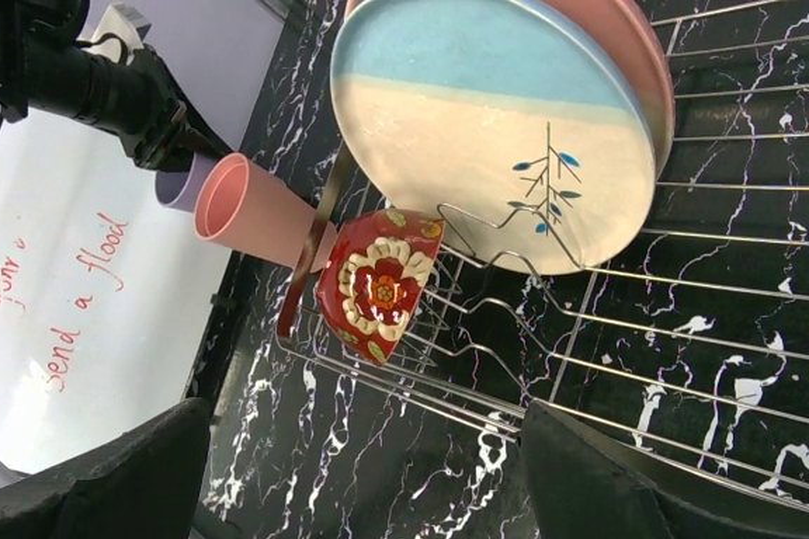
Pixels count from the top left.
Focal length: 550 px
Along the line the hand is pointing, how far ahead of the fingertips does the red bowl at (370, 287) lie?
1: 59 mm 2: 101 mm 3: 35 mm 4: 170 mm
4
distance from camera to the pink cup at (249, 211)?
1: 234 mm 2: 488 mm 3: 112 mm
2
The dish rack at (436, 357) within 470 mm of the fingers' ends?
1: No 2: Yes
2
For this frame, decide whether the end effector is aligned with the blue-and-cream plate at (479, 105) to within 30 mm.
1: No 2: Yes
1
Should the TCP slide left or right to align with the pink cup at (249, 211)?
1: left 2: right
1
